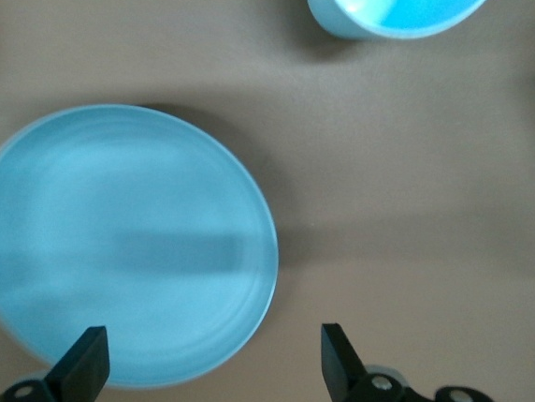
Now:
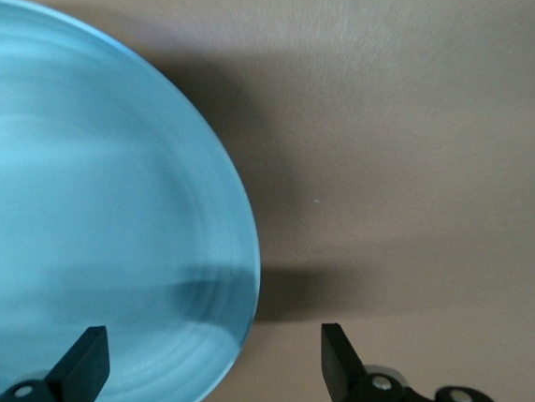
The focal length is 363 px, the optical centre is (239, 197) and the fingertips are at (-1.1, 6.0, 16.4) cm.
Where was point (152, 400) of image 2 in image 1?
[198, 357]
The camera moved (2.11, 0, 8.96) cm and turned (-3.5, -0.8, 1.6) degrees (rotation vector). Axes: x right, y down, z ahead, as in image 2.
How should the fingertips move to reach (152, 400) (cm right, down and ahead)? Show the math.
In image 1: (198, 357)
Lens distortion: small
With the camera's turn undone = (198, 357) rotated by (3.5, 0.8, -1.6) degrees = (208, 332)
Shift in y = 332 − 400 = -68 px
Pixels from centre = 332 − 197 = 135 px
Depth = (focal length × move down − pixels from centre × move ahead) ÷ shift = (363 × 0 − 135 × 8.96) ÷ (-68) = (0 − 1209.6) ÷ (-68) = -1209.6 ÷ (-68) = 17.8 cm
Right of the camera = (x − centre x) × depth ÷ focal length = (152 − 239) × 17.8 ÷ 363 = -4.3 cm
Down from the camera = (y − centre y) × depth ÷ focal length = (400 − 197) × 17.8 ÷ 363 = 10.0 cm
Offset = (right, down, depth) − fingertips = (-4.3, 10.0, 17.8) − (-1.1, 6.0, 16.4) = (-3.2, 4.0, 1.4) cm
Would closing now pinch that exact spot? no
